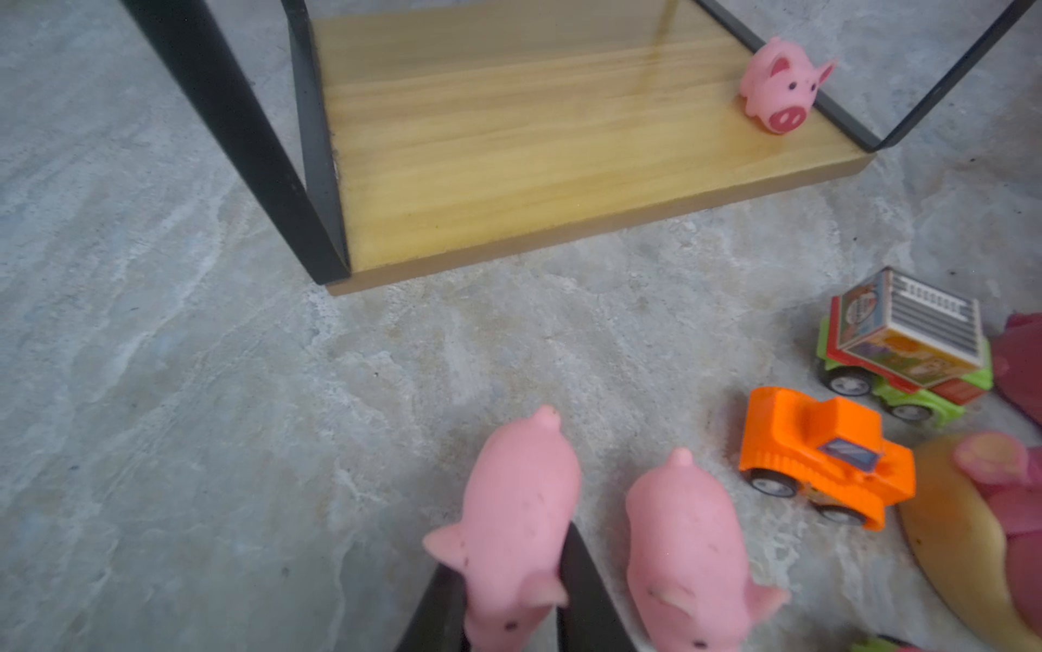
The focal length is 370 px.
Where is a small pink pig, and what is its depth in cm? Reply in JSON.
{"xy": [700, 601], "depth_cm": 8.6}
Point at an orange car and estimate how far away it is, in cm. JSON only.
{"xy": [815, 449], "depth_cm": 10.9}
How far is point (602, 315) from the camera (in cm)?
15.5
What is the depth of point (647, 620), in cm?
9.6
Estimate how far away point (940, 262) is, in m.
0.180
